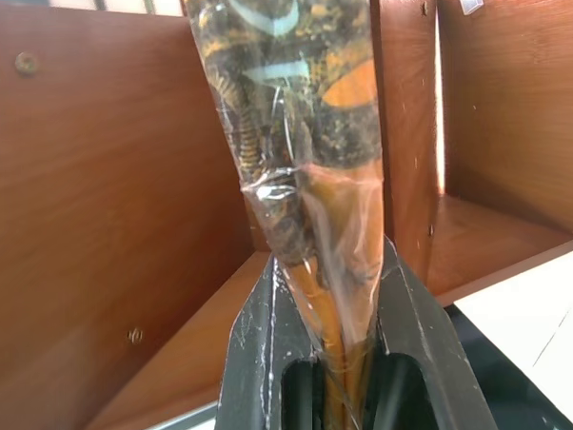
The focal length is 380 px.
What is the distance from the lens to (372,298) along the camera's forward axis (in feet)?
0.214

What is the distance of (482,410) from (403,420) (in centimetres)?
1.4

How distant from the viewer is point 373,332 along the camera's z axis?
0.064 m

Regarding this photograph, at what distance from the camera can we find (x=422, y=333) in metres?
0.063

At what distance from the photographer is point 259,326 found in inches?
2.67

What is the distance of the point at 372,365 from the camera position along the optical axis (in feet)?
0.214

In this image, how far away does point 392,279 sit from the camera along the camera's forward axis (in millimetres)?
75

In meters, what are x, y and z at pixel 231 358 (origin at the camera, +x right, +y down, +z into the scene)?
(-0.009, 0.025, 0.065)

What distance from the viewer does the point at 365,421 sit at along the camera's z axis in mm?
68

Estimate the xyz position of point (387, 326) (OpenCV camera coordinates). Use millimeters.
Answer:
(17, 19, 64)

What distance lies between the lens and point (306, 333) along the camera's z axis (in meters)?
0.064

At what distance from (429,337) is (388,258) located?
2.0cm

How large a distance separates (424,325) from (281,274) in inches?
1.12

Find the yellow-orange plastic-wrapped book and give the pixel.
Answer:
(300, 149)
